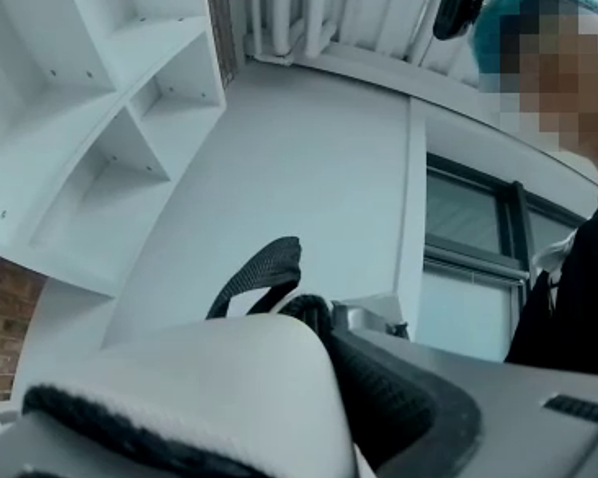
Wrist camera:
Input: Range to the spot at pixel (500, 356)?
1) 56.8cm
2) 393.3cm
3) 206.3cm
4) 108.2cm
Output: 4
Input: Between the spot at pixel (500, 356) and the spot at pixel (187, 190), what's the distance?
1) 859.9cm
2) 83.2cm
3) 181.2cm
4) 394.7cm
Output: 3
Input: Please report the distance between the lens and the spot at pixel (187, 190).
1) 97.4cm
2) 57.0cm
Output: 1
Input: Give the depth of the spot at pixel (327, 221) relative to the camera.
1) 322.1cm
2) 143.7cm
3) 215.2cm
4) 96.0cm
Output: 4
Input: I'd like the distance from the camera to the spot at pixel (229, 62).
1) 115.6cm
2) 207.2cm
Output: 1
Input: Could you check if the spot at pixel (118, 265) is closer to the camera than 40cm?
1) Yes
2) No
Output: 2
